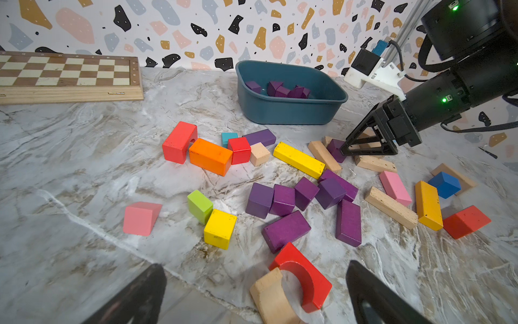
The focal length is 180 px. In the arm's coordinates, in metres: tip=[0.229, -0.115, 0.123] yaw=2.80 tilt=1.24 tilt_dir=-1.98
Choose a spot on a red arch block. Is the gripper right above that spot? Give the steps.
Red arch block: at (290, 260)
Going straight down, the gripper lands at: (233, 308)
Offset right in the image ≈ 0.053 m
Offset up in the image ≈ 0.036 m
Image right, in the arm's axes = (cos(yaw), sin(yaw)) = (cos(2.80), sin(2.80)) = (-0.942, 0.335)
Image up, in the arm's axes = (-sin(yaw), cos(yaw)) = (-0.335, -0.942)
Move = offset right * image right + offset up * image up = 0.053 * (-0.942, 0.335) + 0.036 * (-0.335, -0.942) = (-0.062, -0.016) m
Goal = tip + move = (0.229, -0.115) + (-0.062, -0.016) = (0.167, -0.131) m
Distance to move = sqrt((-0.062)^2 + (-0.016)^2) = 0.064 m
Lined up (within 0.02 m)? 0.064 >= 0.02, so no
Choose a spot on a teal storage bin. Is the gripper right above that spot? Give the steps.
Teal storage bin: at (265, 109)
Going straight down, the gripper lands at: (233, 308)
Offset right in the image ≈ 0.034 m
Offset up in the image ≈ 0.292 m
Image right, in the arm's axes = (cos(yaw), sin(yaw)) = (cos(2.80), sin(2.80)) = (-0.942, 0.335)
Image up, in the arm's axes = (-sin(yaw), cos(yaw)) = (-0.335, -0.942)
Move = offset right * image right + offset up * image up = 0.034 * (-0.942, 0.335) + 0.292 * (-0.335, -0.942) = (-0.130, -0.264) m
Goal = tip + move = (0.229, -0.115) + (-0.130, -0.264) = (0.099, -0.379) m
Distance to move = sqrt((-0.130)^2 + (-0.264)^2) = 0.294 m
Lined up (within 0.02 m)? 0.294 >= 0.02, so no
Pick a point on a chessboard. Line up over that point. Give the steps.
Chessboard: at (40, 78)
Going straight down, the gripper lands at: (233, 308)
Offset right in the image ≈ -0.327 m
Offset up in the image ≈ 0.264 m
Image right, in the arm's axes = (cos(yaw), sin(yaw)) = (cos(2.80), sin(2.80)) = (-0.942, 0.335)
Image up, in the arm's axes = (-sin(yaw), cos(yaw)) = (-0.335, -0.942)
Move = offset right * image right + offset up * image up = -0.327 * (-0.942, 0.335) + 0.264 * (-0.335, -0.942) = (0.220, -0.358) m
Goal = tip + move = (0.229, -0.115) + (0.220, -0.358) = (0.449, -0.473) m
Distance to move = sqrt(0.220^2 + (-0.358)^2) = 0.420 m
Lined up before the move (within 0.02 m)? 0.420 >= 0.02, so no
